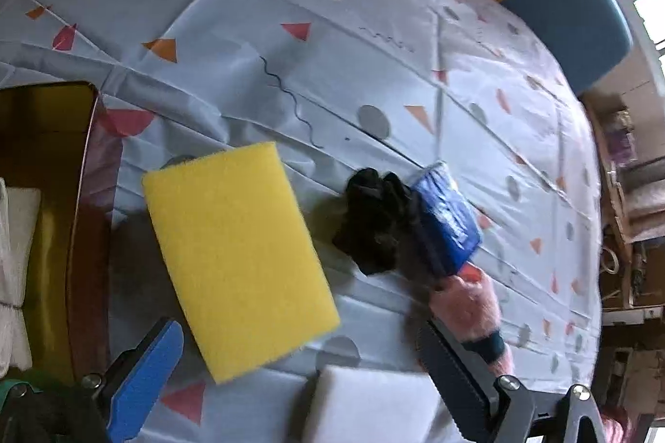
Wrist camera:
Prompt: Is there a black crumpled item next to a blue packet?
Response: Yes, a black crumpled item is right beside the blue packet.

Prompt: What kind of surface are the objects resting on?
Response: A patterned tablecloth

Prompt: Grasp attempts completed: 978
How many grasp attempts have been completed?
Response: 978 grasp attempts have been completed.

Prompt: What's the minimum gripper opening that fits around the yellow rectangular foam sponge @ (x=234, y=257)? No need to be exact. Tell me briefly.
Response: Something like 7 centimetres.

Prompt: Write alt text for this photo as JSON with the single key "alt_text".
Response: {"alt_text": "A robot gripper over a patterned cloth with a yellow sponge, a blue packet, a black crumpled item, a white block and an open box"}

